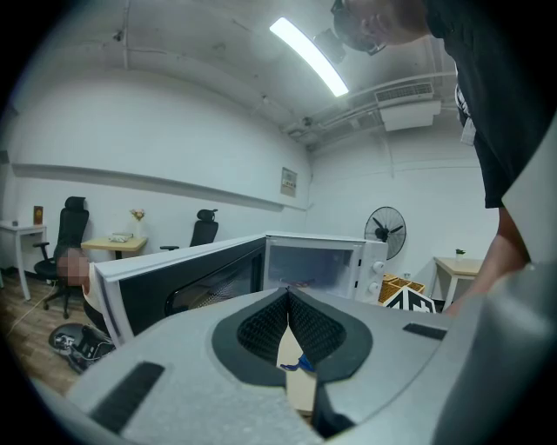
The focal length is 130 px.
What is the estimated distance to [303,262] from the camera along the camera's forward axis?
64.0 cm

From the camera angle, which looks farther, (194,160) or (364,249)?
(194,160)

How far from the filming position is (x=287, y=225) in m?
2.787

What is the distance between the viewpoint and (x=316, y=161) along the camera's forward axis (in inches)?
117.92

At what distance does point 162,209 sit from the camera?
131.7cm

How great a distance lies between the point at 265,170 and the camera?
224.5cm

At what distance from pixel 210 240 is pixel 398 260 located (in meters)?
2.652

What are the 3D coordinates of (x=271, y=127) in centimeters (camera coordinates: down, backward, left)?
(-188.5, -226.0, 18.2)

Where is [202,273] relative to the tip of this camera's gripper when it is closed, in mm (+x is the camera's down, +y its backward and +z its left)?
(-6, 2, 82)

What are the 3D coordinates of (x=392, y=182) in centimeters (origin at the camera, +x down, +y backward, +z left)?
(-67.2, -178.3, -186.1)

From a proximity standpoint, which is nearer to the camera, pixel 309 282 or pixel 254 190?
pixel 309 282

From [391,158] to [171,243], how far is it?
11.984 ft

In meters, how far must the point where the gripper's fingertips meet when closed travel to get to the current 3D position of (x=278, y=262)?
0.546

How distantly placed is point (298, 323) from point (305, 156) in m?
3.378

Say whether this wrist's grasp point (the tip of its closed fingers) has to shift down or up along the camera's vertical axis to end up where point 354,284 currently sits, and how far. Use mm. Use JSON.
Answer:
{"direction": "down", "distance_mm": 160}

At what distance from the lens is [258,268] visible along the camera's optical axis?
327mm

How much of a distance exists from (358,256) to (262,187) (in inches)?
80.78

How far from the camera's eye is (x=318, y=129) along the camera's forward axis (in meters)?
2.378

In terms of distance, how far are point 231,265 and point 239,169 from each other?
2.045 meters

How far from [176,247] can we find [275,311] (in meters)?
1.865

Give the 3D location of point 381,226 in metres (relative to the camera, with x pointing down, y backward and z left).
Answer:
(0.050, -1.555, -1.376)

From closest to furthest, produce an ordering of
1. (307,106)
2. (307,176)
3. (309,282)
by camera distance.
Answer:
(309,282) < (307,106) < (307,176)

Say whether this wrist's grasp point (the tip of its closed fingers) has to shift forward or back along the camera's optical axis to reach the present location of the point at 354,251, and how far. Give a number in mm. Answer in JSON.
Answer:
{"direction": "forward", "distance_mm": 287}

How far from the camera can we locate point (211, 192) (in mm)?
1741

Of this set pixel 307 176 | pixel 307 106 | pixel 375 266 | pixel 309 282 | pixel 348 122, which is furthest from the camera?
pixel 307 176

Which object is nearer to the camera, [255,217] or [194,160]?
[194,160]

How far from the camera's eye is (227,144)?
1732 mm
